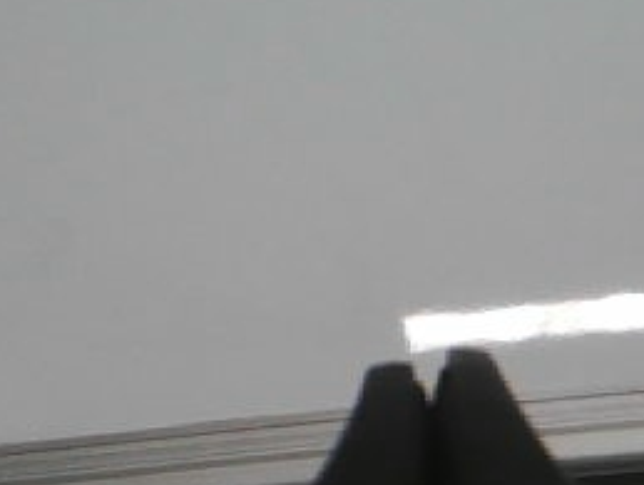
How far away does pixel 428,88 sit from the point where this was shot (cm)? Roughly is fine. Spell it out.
Thirty-two centimetres.
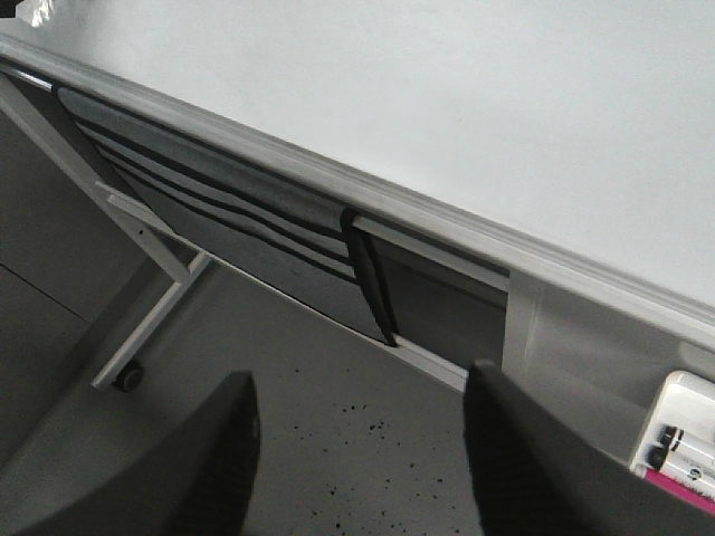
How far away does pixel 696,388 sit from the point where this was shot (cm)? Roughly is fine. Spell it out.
Thirty-five centimetres.
